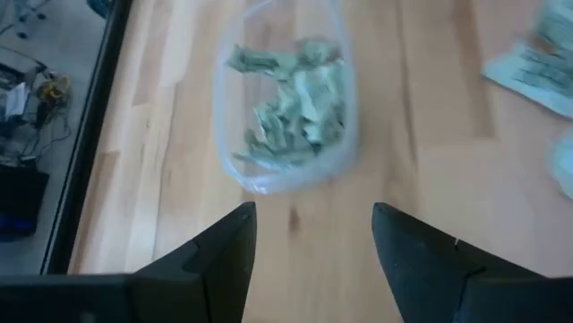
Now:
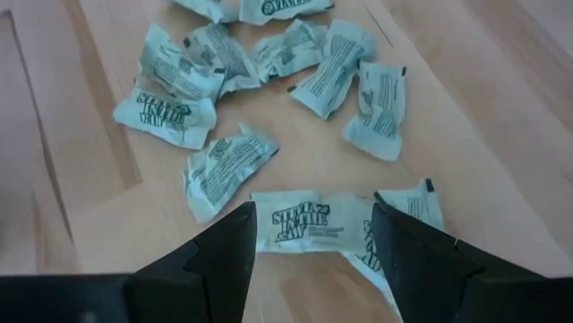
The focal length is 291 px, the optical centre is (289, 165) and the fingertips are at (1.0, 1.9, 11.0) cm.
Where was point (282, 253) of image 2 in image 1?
out of view
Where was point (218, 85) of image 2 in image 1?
out of view
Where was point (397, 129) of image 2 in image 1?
out of view
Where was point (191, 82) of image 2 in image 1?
out of view
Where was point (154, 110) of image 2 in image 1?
[538, 69]
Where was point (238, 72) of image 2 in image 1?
out of view
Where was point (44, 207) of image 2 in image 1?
[396, 137]
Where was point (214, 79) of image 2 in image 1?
out of view
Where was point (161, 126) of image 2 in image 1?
[542, 86]
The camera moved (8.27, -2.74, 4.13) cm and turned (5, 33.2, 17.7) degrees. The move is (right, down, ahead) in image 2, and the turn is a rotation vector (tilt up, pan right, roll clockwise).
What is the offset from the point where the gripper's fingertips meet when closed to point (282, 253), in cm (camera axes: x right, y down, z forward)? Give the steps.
In image 1: out of view, so can't triangulate
Depth by eye: about 14.4 cm
Right of the camera = (x - centre x) * depth / focal length = (282 - 289) * 14.4 / 291 = -0.3 cm
Down from the camera = (y - centre y) * depth / focal length = (253 - 165) * 14.4 / 291 = 4.4 cm
Offset = (right, down, depth) - fingertips = (-0.3, 4.4, 14.4) - (1.0, 1.9, 11.0) = (-1.3, 2.5, 3.4) cm
Between the fingers? no
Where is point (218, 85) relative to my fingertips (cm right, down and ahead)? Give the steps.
In image 1: out of view, so can't triangulate
Depth by eye: about 15.8 cm
Right of the camera = (x - centre x) * depth / focal length = (218 - 289) * 15.8 / 291 = -3.9 cm
Down from the camera = (y - centre y) * depth / focal length = (85 - 165) * 15.8 / 291 = -4.3 cm
Offset = (right, down, depth) - fingertips = (-3.9, -4.3, 15.8) - (1.0, 1.9, 11.0) = (-4.9, -6.2, 4.8) cm
Between the fingers? no
